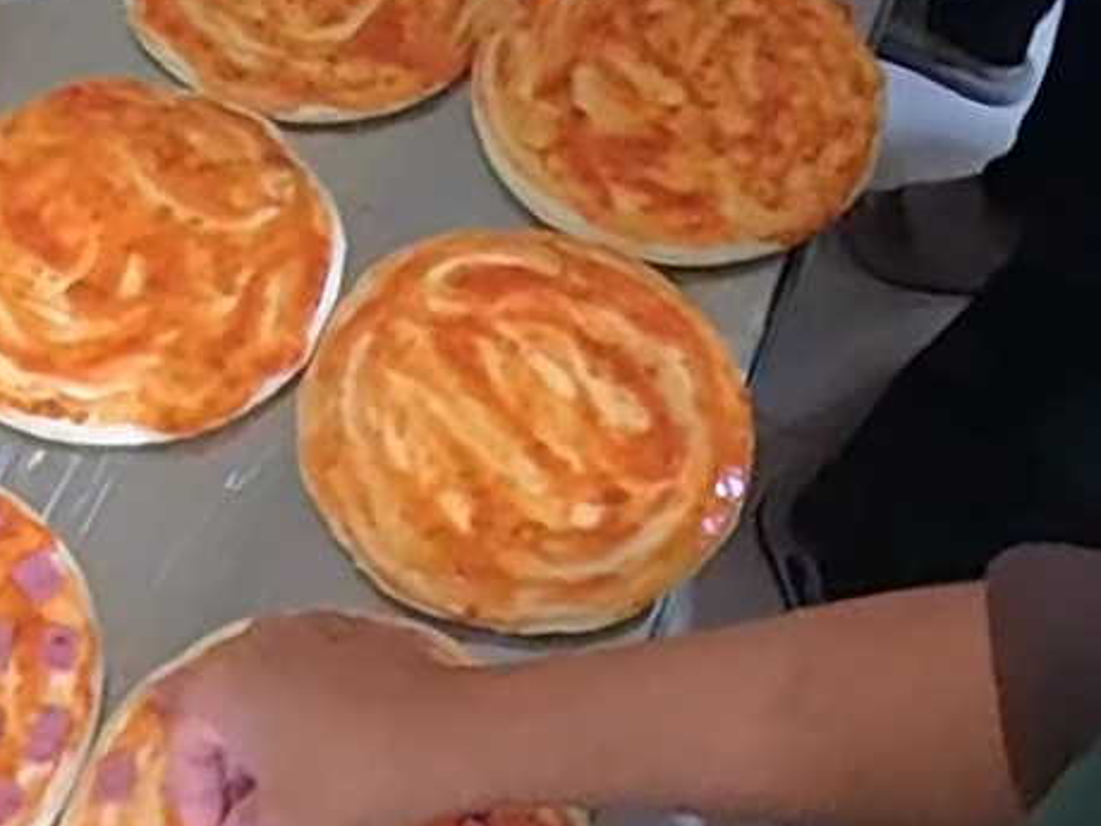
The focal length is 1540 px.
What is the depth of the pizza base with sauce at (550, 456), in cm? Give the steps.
Edge pixels: (295, 430), (754, 430)
Real span ~ 20.7 cm
Span in pixels = 754 - 295 = 459 px
Depth = focal length * real span / span in pixels = 1540 * 20.7 / 459 = 69.5 cm
